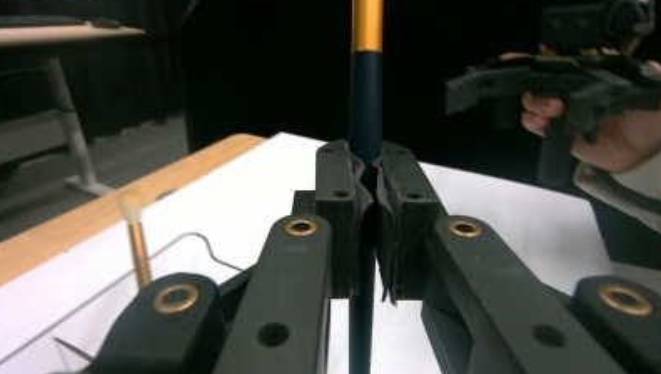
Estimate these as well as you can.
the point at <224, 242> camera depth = 38.4 centimetres
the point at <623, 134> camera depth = 30.6 centimetres
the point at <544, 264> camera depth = 37.6 centimetres
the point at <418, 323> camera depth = 30.1 centimetres
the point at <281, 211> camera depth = 44.5 centimetres
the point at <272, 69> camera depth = 128.8 centimetres
